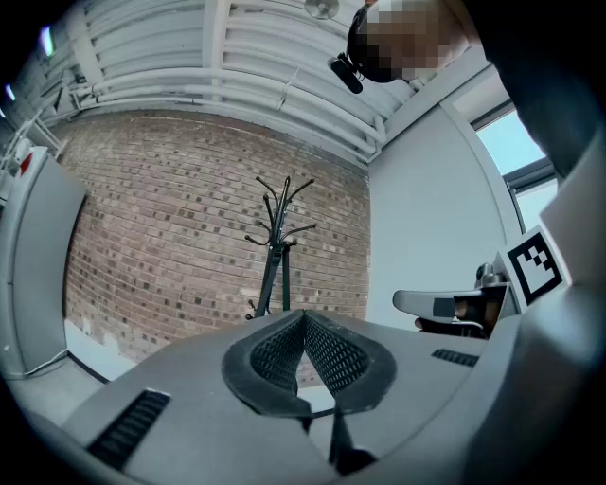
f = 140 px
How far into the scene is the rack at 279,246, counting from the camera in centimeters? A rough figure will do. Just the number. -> 62
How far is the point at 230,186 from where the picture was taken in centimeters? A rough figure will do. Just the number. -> 93
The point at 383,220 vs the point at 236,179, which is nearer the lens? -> point at 236,179
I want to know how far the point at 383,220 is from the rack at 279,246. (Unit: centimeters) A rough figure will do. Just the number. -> 111
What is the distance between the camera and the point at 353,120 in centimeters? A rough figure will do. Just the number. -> 97
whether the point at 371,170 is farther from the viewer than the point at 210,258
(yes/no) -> yes
